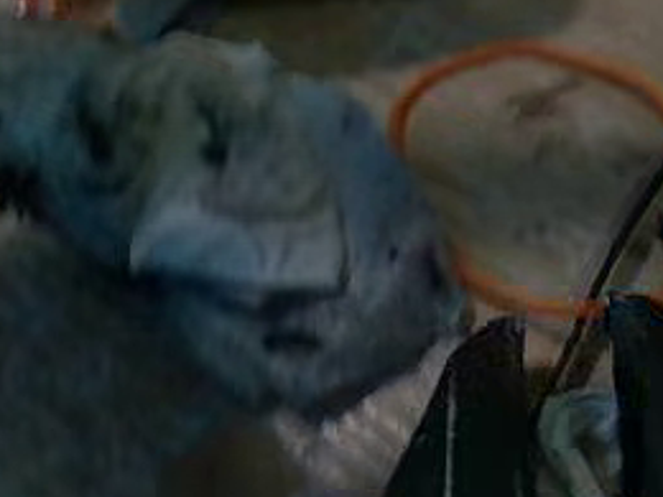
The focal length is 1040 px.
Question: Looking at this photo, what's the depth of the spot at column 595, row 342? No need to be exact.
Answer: The spot at column 595, row 342 appears at a camera distance of 4 inches.

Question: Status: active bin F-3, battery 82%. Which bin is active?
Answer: Bin F-3.

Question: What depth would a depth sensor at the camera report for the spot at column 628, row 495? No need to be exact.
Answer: The distance from the camera to the spot at column 628, row 495 is 4 inches.

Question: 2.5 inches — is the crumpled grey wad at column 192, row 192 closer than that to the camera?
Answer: Nope.

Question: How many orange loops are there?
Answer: One.

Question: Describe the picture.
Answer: A dim, blurry close-up shows crumpled blue-grey material beside an orange loop on a pale surface, with dark gripper jaws at the lower right.

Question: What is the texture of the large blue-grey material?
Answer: It looks crumpled, with uneven folds and creases.

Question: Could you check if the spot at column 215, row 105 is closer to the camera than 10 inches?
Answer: Yep.

